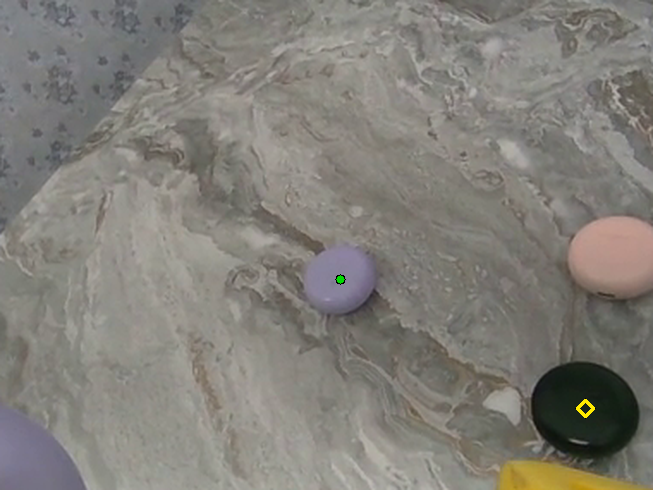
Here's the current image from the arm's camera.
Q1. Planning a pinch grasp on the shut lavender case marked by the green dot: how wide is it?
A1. Approximately 4.9cm.

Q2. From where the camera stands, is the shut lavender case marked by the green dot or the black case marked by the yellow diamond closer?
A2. Looks like the black case.

